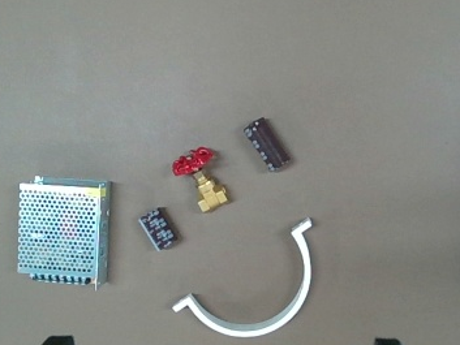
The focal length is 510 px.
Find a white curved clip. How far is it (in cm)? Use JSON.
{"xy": [244, 331], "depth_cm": 61.6}
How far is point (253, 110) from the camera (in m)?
0.619
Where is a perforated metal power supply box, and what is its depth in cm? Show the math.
Position in the image: (64, 211)
Opposite edges: (61, 283), (65, 178)
Apparent size = √((65 - 61)² + (283 - 178)²) = 105 px
True size ≈ 12.6 cm
Distance from the camera = focal length · true size / apparent size = 510 · 12.6 / 105 = 61.2 cm
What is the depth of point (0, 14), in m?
0.627
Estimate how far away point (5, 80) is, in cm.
63.2
